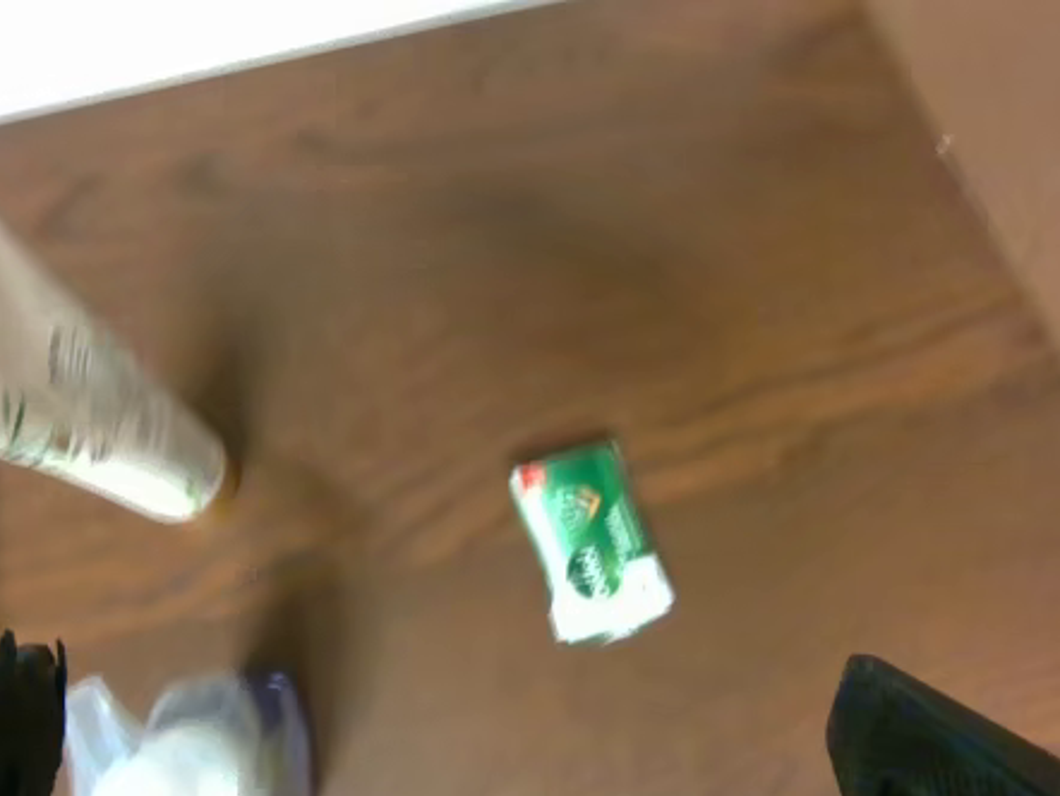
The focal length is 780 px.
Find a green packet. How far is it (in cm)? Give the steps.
Position in the image: (607, 583)
Endpoints: (563, 451), (621, 637)
Size in pixels = √((621 - 563)² + (637 - 451)²) = 195 px
Real size ≈ 9.5 cm
Distance = focal length · real size / size in pixels = 780 · 9.5 / 195 = 38.0 cm
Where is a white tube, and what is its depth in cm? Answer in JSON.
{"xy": [70, 415], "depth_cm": 26.5}
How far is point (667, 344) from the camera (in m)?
0.445
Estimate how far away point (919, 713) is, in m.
0.078
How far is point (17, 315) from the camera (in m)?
0.250
